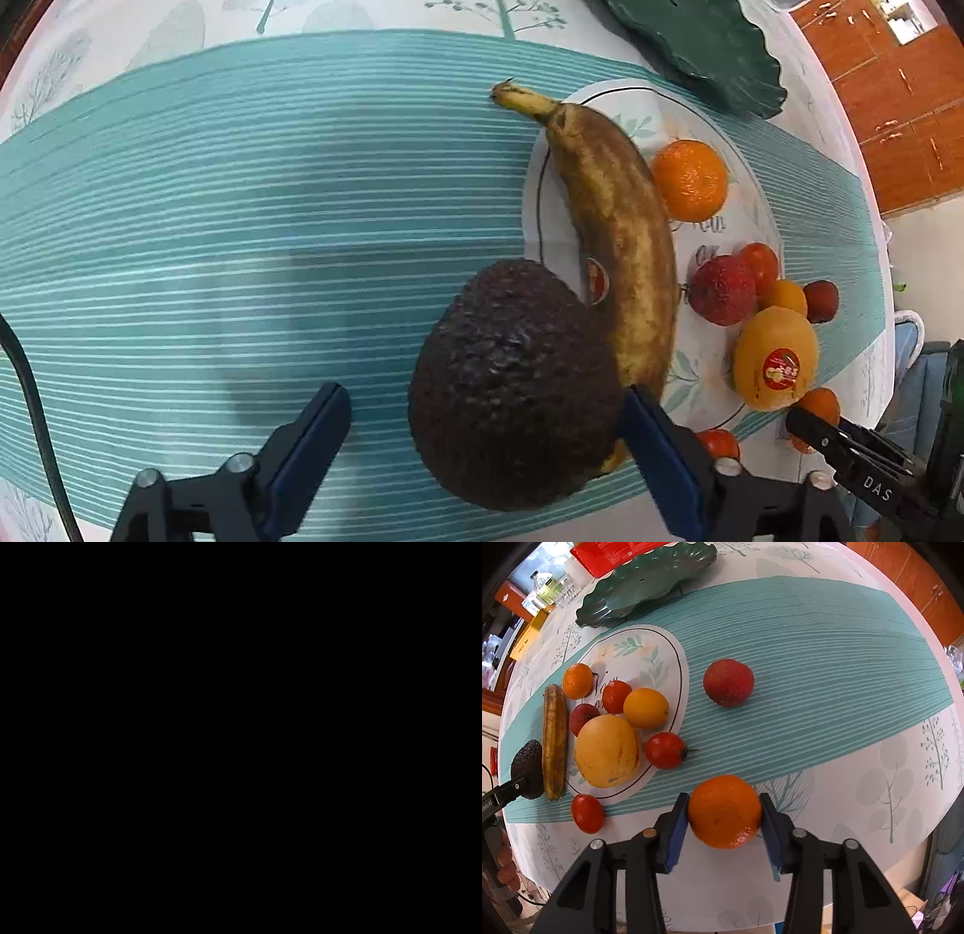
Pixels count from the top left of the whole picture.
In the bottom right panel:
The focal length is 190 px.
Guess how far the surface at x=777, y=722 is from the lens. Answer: About 13 centimetres.
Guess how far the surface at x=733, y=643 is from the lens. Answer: About 14 centimetres.
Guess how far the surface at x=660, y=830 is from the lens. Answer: About 8 centimetres.
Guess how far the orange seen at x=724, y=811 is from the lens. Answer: About 10 centimetres.
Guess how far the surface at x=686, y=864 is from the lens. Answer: About 13 centimetres.
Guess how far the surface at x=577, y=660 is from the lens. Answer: About 17 centimetres.
